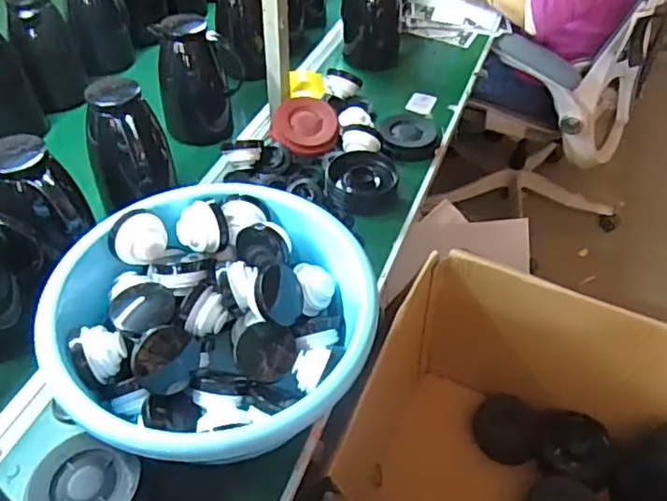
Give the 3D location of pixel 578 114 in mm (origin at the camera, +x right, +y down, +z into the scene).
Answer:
(575, -319, 1385)

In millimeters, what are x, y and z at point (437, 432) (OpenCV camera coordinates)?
(194, 339, 1103)

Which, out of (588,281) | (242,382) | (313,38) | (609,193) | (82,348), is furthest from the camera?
(609,193)

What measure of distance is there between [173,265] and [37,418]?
24.0 cm

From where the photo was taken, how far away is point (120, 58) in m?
1.100

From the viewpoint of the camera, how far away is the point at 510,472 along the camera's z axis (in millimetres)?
1088

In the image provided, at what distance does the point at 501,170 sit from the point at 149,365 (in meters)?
1.421

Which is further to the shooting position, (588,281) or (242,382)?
(588,281)

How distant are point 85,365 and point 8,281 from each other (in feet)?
0.568

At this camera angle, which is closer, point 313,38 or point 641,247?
point 313,38

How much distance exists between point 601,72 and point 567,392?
713 millimetres

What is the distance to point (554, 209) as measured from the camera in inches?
74.81

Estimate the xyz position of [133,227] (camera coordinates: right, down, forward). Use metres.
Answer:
(-0.252, -0.029, 0.743)

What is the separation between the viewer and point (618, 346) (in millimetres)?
973

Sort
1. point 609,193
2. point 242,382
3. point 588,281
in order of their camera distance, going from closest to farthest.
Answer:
1. point 242,382
2. point 588,281
3. point 609,193

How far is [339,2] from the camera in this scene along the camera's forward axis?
128.6 cm

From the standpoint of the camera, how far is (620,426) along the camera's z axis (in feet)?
3.391

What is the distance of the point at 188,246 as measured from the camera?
2.495 feet

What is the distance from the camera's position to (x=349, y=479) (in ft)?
3.300

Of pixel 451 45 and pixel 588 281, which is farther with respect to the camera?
pixel 588 281

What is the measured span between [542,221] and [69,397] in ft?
5.296

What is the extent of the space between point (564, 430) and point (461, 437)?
7.30 inches

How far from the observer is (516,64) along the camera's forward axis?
1340mm
